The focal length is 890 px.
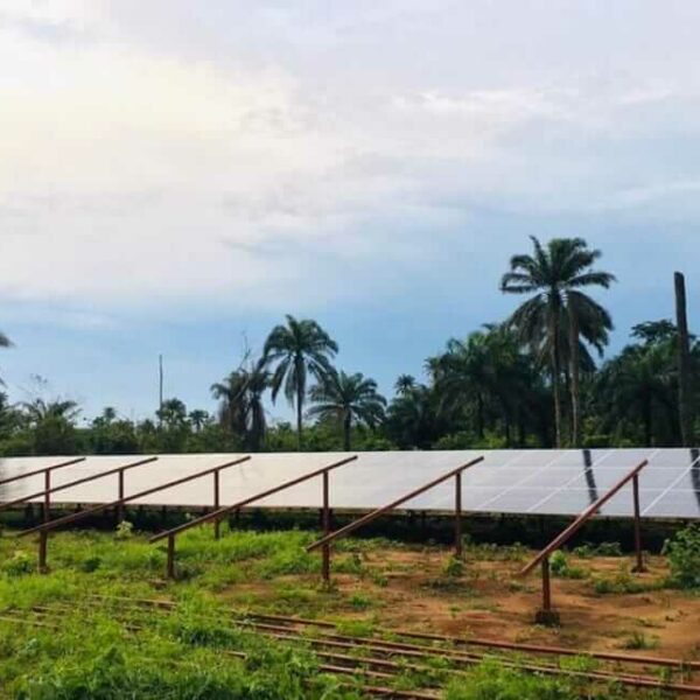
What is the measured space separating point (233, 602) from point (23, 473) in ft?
49.5

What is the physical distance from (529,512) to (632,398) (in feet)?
103

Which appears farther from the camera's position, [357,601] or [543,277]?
[543,277]

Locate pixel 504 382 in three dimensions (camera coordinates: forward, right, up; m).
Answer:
(46.59, 8.10, -1.68)

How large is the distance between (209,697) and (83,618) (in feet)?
10.4

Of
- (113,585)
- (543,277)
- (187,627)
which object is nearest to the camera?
(187,627)

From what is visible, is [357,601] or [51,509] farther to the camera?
[51,509]

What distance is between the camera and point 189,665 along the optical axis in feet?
20.5

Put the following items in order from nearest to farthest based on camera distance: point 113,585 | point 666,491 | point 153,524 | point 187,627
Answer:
point 187,627
point 113,585
point 666,491
point 153,524

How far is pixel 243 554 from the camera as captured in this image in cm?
1317

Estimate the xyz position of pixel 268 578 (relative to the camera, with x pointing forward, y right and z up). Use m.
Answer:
(11.35, -1.04, -2.91)

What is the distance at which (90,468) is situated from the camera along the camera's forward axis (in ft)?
71.7

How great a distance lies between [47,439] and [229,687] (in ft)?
125

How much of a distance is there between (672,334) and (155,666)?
47393 millimetres

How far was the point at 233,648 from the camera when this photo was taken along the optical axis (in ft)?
23.2

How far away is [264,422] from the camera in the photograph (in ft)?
151

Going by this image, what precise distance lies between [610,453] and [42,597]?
35.2 ft

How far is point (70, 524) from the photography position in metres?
19.7

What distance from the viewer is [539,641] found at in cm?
763

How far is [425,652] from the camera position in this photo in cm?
694

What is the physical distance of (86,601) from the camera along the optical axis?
9.69m

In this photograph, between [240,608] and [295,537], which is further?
[295,537]

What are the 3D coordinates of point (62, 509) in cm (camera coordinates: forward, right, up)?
(2283, -738, -409)
